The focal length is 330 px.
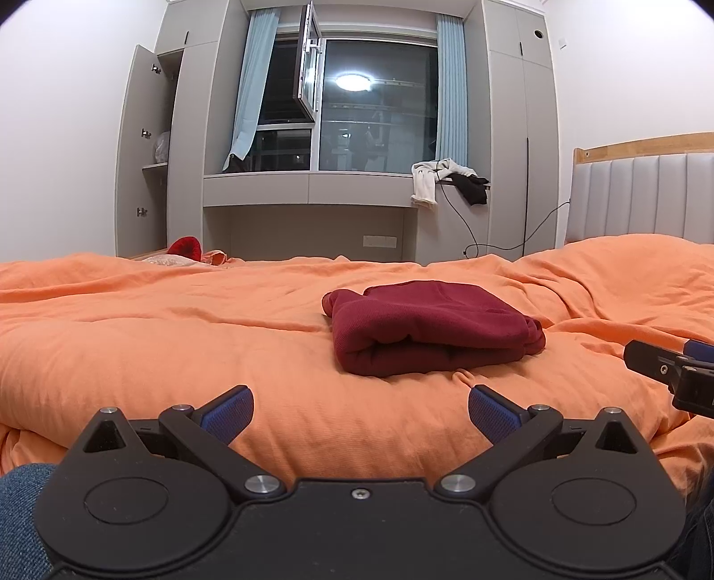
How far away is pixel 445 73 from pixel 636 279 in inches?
96.22

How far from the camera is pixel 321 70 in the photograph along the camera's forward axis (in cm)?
231.8

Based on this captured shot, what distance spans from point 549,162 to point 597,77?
2.494 feet

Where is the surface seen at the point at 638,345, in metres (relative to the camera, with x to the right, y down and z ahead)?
(0.302, 0.039, 0.275)

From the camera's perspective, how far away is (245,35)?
192.5cm

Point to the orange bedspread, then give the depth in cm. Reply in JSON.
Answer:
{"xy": [134, 330], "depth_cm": 29.4}

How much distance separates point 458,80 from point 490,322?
269.2 centimetres

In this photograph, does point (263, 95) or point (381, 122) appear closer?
point (263, 95)

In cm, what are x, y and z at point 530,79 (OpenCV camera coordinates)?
(119.3, -165.5, 176.2)

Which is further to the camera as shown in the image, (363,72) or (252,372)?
(363,72)

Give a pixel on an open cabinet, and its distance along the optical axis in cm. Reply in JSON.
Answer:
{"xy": [148, 151], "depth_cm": 184.6}

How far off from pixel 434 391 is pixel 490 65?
2434 millimetres

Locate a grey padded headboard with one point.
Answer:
[643, 196]

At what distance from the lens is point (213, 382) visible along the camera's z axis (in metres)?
0.245

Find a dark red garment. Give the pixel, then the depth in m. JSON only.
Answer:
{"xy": [431, 330], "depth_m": 0.309}

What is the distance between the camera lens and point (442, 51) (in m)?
2.107

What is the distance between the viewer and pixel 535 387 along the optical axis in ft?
0.937

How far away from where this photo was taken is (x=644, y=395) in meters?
0.252

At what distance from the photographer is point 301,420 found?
234mm

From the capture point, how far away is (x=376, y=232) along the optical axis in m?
2.548

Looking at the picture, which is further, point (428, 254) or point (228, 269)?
point (428, 254)

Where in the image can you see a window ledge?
(308, 188)
